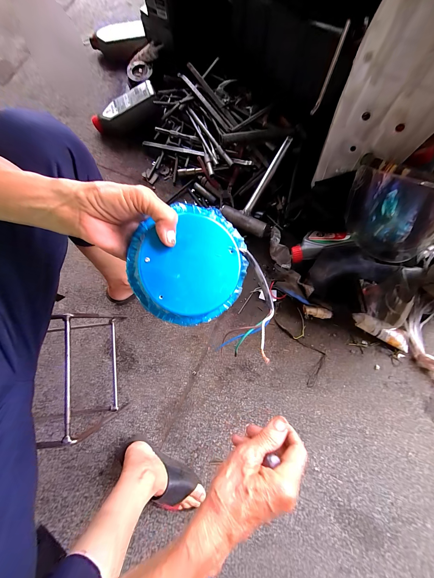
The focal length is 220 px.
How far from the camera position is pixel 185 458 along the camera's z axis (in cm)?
57.6

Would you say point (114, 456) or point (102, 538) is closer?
point (102, 538)

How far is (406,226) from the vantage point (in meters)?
0.556

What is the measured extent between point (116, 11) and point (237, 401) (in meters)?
1.490

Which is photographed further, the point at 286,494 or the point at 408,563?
the point at 408,563

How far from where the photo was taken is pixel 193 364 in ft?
2.029

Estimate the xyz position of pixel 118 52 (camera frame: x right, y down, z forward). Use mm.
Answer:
(-347, -836, 780)

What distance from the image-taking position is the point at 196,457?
0.576 metres

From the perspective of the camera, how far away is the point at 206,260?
241 mm

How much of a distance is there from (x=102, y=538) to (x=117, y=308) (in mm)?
467

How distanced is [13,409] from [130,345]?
0.973 ft

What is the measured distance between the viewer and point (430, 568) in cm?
52.1

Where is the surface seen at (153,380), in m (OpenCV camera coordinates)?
(-0.175, 0.254, 0.614)

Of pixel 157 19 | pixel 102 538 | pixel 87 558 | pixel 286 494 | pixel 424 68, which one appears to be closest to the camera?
pixel 286 494

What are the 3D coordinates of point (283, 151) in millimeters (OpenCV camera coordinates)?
(201, -419, 671)

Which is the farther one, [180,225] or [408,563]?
[408,563]

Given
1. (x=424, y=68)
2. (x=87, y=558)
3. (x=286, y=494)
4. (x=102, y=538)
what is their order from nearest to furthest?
(x=286, y=494)
(x=87, y=558)
(x=102, y=538)
(x=424, y=68)

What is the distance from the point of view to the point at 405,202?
20.92 inches

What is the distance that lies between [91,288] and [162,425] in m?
0.442

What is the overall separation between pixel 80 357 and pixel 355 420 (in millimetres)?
772

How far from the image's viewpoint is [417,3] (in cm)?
36.6

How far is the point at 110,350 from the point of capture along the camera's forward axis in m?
0.629

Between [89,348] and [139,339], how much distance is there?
145mm
